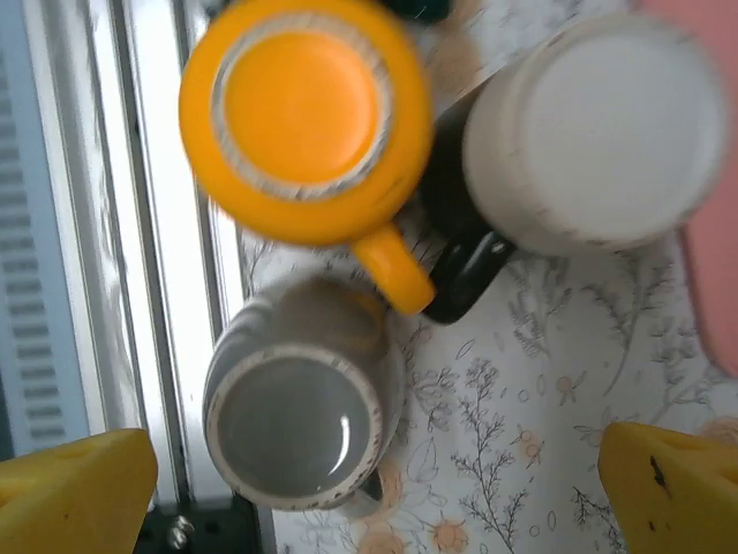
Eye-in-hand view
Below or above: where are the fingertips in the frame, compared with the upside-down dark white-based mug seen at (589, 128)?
Below.
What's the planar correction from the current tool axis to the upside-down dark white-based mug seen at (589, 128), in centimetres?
Right: 6.2 centimetres, up: 5.6 centimetres.
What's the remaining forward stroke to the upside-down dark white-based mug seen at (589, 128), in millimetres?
65 millimetres.
